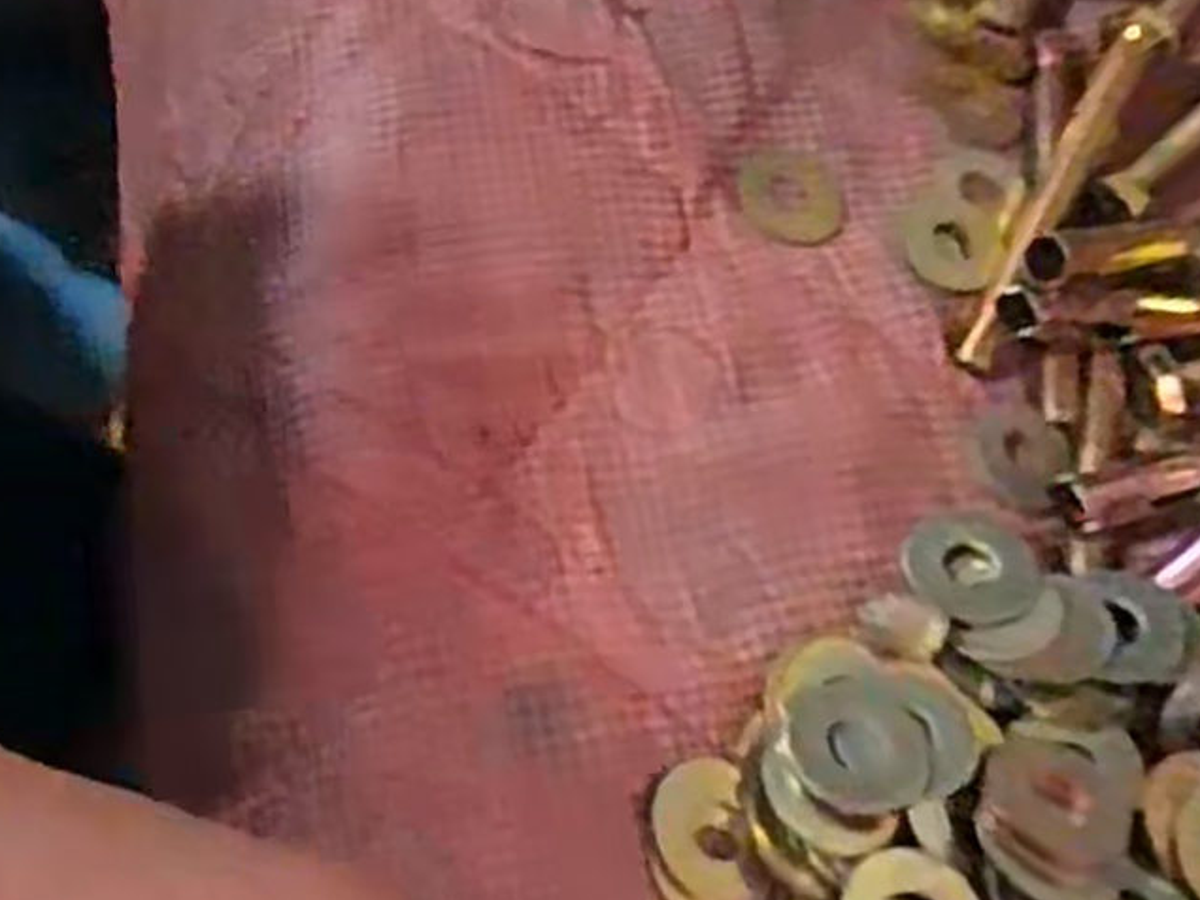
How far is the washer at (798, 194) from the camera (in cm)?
32.4
